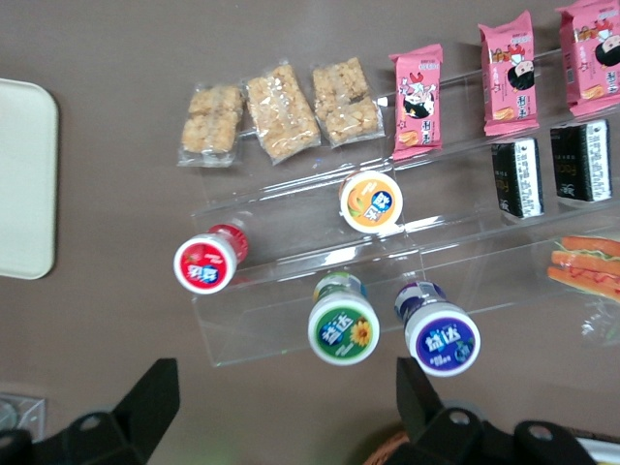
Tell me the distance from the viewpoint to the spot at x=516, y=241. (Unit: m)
Roughly 0.500 m
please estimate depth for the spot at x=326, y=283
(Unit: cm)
Roughly 34.4 cm
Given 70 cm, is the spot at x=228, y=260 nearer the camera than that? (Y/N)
Y
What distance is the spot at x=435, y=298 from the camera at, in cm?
Roughly 31.1 cm
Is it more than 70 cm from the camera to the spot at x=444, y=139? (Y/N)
N
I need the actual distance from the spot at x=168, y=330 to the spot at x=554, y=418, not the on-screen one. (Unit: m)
Roughly 0.581 m
